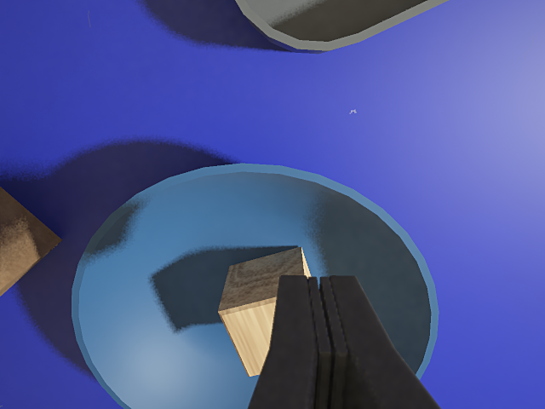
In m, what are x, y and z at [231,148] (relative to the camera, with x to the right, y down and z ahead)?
(-0.018, -0.025, 0.152)

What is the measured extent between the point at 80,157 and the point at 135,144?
0.088ft

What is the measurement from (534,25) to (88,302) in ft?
0.689

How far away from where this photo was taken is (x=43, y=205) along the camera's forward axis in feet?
0.541

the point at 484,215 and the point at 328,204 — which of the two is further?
the point at 484,215

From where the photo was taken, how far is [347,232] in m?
0.150

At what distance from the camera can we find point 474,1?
12.9 centimetres

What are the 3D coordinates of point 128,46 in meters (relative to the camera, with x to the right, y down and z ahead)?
(-0.058, -0.063, 0.138)

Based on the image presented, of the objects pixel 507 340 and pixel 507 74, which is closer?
pixel 507 74

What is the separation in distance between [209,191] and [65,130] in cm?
7.3

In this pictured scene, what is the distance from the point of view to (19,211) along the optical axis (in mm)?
161

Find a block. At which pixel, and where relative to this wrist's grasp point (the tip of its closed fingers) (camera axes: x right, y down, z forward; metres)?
(255, 303), offset (-0.017, 0.012, 0.052)

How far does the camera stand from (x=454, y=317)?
7.24 inches

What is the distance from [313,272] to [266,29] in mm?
111

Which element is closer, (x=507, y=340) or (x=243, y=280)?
(x=243, y=280)

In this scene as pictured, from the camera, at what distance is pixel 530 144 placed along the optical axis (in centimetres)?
14.9

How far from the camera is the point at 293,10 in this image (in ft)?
0.424

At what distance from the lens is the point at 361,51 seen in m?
0.137

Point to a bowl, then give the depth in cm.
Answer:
(188, 256), 16.9 cm
